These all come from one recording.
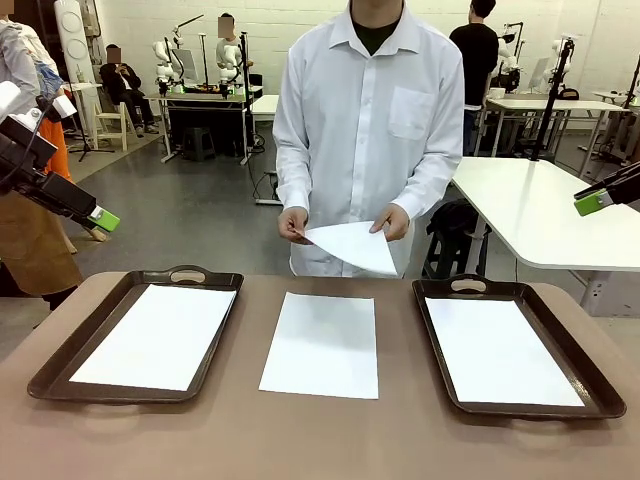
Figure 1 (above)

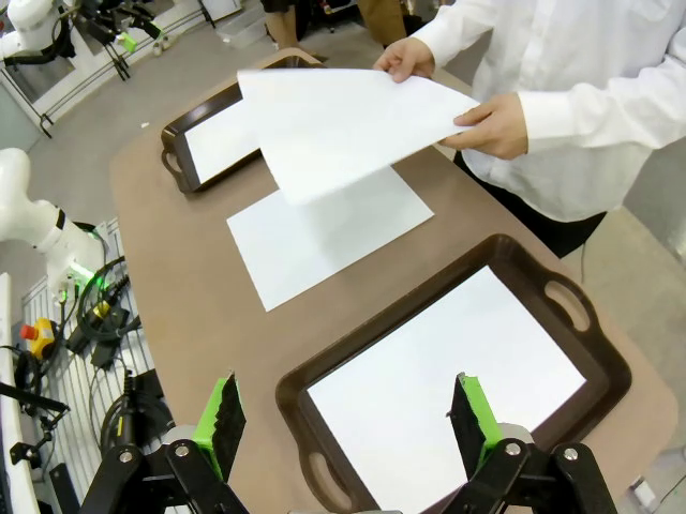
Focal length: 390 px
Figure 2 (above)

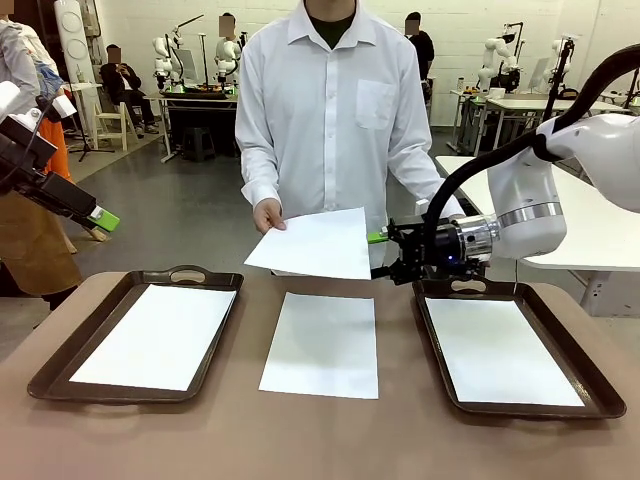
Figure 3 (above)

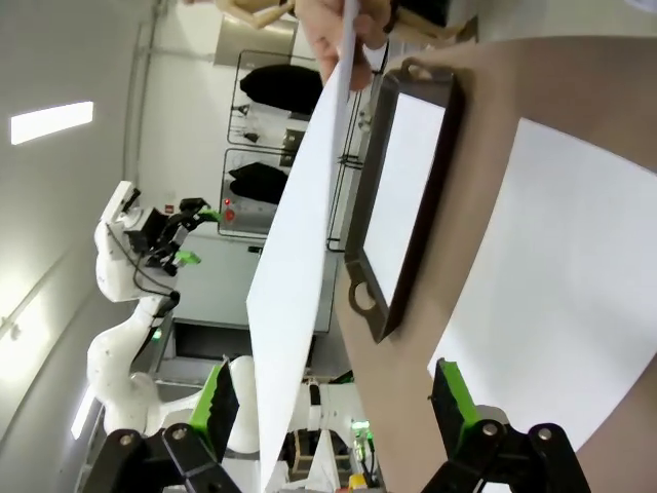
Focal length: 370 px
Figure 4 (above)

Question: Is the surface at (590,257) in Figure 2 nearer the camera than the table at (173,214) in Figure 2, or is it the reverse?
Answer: The table at (173,214) in Figure 2

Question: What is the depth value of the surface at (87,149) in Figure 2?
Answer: 2.67 m

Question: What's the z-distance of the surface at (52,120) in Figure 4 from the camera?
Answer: 1.98 m

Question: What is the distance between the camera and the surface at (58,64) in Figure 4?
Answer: 1.97 m

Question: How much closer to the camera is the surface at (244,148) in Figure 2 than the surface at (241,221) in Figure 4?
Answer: 3.66 m

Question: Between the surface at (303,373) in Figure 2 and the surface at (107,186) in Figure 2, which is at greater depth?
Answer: The surface at (107,186) in Figure 2

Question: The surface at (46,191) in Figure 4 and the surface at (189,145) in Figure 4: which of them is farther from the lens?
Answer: The surface at (189,145) in Figure 4

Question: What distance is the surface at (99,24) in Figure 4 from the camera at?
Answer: 2.33 m

